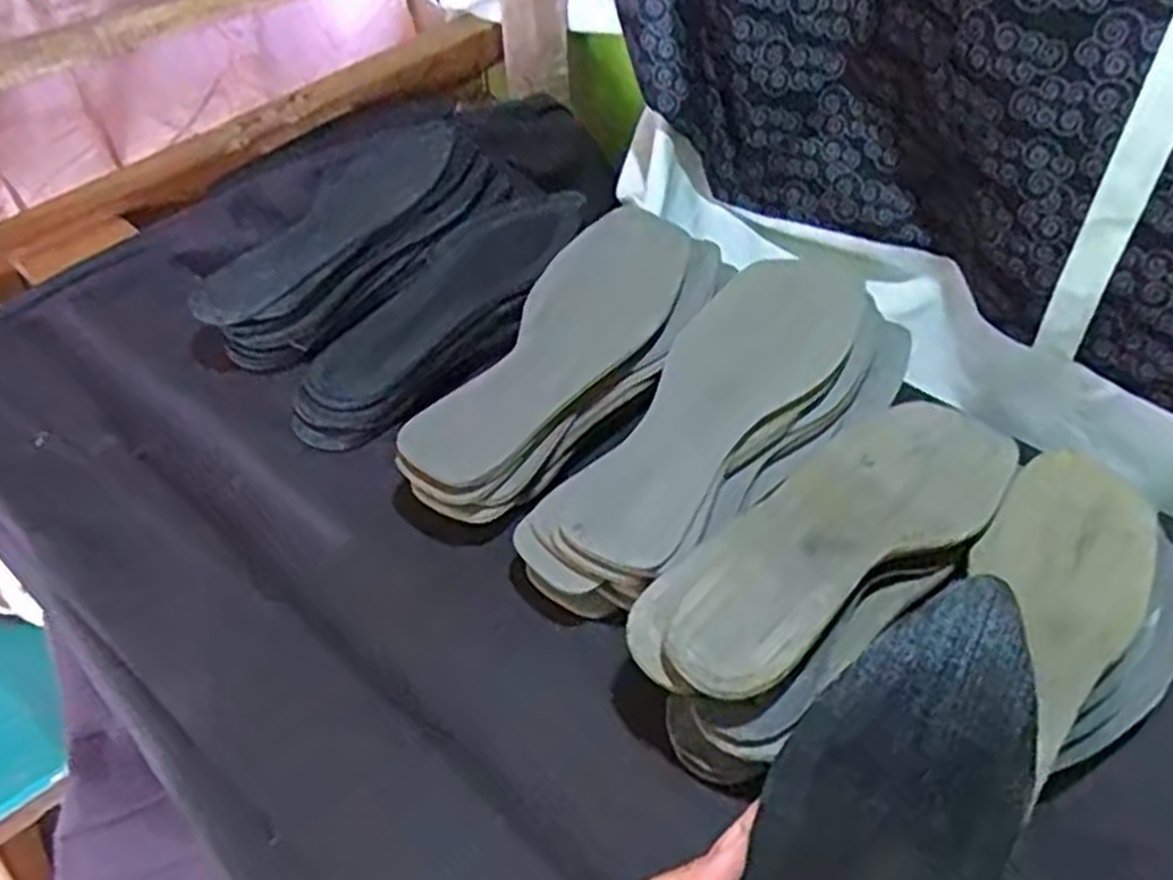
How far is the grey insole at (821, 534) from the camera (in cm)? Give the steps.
Opposite edges: (649, 676), (986, 426)
Real size ≈ 20.1 cm
Size in the image = √((986 − 649)² + (676 − 426)²) = 420 px
Focal length ≈ 890 px
Depth = focal length × real size ÷ size in the image = 890 × 20.1 ÷ 420 = 42.6 cm
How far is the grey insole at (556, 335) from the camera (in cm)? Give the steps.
Opposite edges: (669, 224), (436, 484)
Real size ≈ 21.0 cm
Size in the image = √((669 − 436)² + (484 − 224)²) = 349 px
Depth = focal length × real size ÷ size in the image = 890 × 21.0 ÷ 349 = 53.6 cm
